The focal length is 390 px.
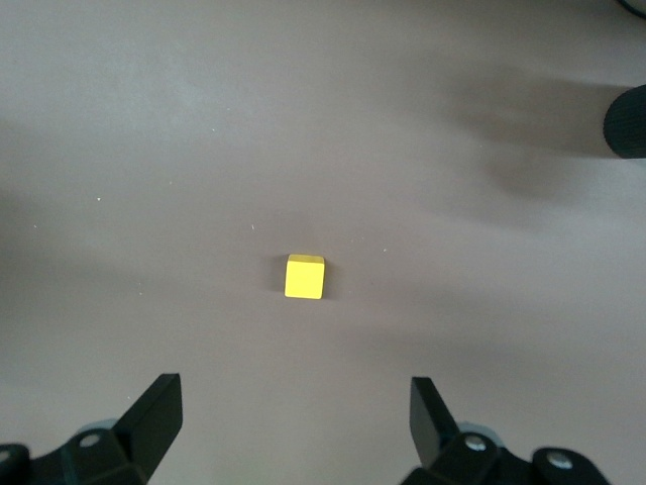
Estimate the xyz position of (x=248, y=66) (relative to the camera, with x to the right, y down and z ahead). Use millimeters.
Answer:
(-102, -237, 518)

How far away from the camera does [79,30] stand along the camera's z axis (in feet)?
1.674

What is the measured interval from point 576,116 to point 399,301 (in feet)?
1.156

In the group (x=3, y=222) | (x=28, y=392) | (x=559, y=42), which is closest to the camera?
(x=559, y=42)

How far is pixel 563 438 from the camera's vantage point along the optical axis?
61.3cm

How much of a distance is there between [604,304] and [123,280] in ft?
2.329

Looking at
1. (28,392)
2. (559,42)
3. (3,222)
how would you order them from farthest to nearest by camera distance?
1. (28,392)
2. (3,222)
3. (559,42)

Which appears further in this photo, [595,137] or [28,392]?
[28,392]

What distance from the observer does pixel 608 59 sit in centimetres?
51.6

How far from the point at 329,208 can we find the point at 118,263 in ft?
1.036

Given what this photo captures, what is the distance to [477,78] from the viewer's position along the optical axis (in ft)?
1.708

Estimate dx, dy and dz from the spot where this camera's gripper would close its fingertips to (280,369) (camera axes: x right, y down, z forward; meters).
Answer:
(-0.058, 0.130, 0.428)

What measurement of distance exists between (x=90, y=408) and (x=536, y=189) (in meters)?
0.744

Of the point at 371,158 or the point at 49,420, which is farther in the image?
the point at 49,420

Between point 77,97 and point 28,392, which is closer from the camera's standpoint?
point 77,97

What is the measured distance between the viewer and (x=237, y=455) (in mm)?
616

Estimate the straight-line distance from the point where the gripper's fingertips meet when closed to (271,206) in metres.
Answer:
0.408

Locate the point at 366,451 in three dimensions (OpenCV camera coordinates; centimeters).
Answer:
(6.6, 32.8, 61.6)

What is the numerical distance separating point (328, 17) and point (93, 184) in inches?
15.52

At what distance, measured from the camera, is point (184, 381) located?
0.595 m

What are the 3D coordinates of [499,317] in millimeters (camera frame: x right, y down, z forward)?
(258, 110, 578)

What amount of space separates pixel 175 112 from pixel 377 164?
0.284 metres

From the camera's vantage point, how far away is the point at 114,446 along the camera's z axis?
108 mm

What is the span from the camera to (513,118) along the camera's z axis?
53.0cm

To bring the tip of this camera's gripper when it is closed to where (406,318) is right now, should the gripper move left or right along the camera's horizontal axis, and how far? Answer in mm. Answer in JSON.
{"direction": "right", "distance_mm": 130}

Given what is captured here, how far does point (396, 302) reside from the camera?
57.5cm

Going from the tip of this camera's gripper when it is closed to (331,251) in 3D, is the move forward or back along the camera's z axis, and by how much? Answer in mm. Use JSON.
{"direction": "forward", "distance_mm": 398}
